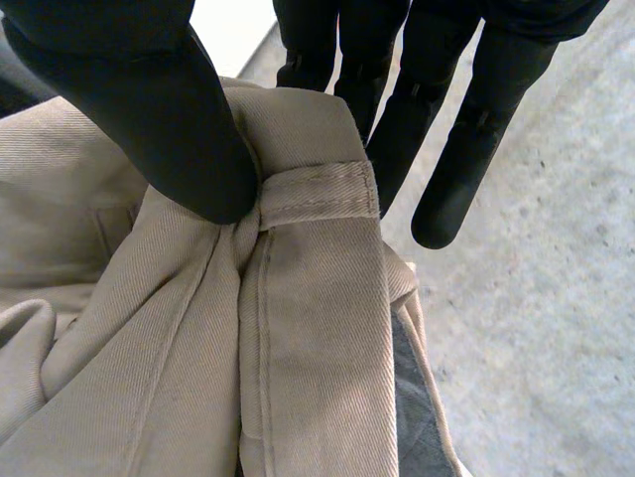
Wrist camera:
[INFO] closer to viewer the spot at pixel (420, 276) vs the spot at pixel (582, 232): spot at pixel (582, 232)
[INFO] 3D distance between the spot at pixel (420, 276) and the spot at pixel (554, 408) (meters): 0.28
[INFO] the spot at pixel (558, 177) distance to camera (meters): 0.60
